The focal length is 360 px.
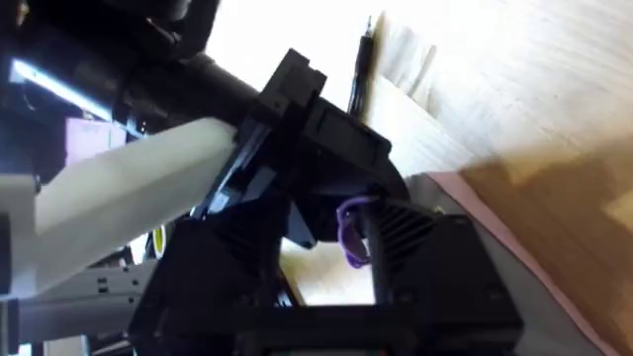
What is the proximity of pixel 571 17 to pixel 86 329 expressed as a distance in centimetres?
46.6

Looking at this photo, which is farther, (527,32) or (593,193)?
(527,32)

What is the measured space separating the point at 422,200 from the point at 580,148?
99 millimetres

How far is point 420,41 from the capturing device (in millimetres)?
305

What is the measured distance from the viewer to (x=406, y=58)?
0.316m

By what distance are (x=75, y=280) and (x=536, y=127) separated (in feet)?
1.351

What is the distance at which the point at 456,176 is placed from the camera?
278 millimetres

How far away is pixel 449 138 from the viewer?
0.936 feet

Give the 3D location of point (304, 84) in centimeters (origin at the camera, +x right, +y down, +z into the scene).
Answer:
(-0.9, -4.7, 19.1)

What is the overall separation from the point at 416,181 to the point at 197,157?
0.549ft

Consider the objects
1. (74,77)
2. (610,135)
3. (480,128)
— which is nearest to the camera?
(74,77)

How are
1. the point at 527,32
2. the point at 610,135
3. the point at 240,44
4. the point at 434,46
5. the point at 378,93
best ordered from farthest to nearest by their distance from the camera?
the point at 240,44 > the point at 378,93 > the point at 434,46 > the point at 527,32 > the point at 610,135

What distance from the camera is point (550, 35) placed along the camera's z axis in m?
0.228

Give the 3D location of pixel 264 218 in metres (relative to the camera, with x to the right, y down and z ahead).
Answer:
(-0.025, 0.020, 0.162)

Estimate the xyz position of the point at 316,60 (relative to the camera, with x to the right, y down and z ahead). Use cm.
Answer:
(-0.4, -13.0, 41.8)

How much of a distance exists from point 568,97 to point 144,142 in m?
0.238

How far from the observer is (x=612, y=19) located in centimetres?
20.4

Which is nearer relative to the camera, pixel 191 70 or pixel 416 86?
pixel 191 70

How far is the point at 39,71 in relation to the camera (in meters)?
0.176

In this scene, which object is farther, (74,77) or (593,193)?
(593,193)

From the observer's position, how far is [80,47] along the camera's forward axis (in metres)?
0.173

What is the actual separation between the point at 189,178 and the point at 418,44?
23.2 cm

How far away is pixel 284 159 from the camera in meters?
0.183
